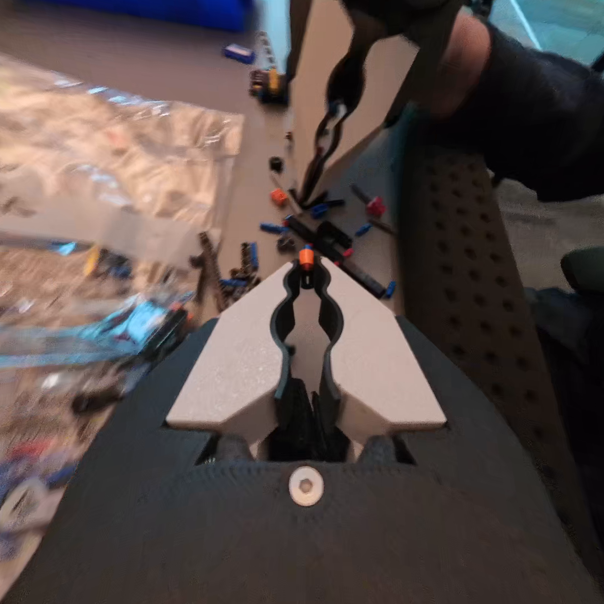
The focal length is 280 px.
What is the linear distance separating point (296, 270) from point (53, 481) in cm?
12.8

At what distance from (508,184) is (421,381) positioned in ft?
5.904

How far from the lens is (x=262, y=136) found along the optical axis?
0.916 ft

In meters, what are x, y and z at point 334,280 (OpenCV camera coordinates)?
(0.013, -0.009, 0.114)

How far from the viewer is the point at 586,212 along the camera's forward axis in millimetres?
1377

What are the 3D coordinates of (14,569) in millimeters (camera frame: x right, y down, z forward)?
(-100, 93, 104)

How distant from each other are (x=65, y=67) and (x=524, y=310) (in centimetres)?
48.9

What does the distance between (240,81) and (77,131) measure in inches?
7.19

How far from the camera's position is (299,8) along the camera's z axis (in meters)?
0.140

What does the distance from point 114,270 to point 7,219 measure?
0.231 feet

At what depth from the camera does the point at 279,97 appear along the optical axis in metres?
0.296

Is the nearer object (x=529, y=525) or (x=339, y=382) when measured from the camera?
(x=529, y=525)

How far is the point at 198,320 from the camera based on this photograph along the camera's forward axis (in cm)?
19.3

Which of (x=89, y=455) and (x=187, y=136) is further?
(x=187, y=136)

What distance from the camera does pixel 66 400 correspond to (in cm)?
12.8

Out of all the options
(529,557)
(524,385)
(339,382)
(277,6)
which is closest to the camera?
(529,557)

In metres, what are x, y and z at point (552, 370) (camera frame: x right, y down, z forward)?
(0.281, 0.076, 0.310)

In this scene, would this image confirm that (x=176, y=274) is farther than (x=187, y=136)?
No

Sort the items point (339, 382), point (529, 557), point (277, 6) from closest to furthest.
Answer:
point (529, 557) → point (339, 382) → point (277, 6)

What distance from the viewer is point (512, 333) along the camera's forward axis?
0.198 m

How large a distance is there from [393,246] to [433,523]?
0.725 feet

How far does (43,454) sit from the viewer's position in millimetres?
118

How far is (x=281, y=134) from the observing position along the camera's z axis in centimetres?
28.3
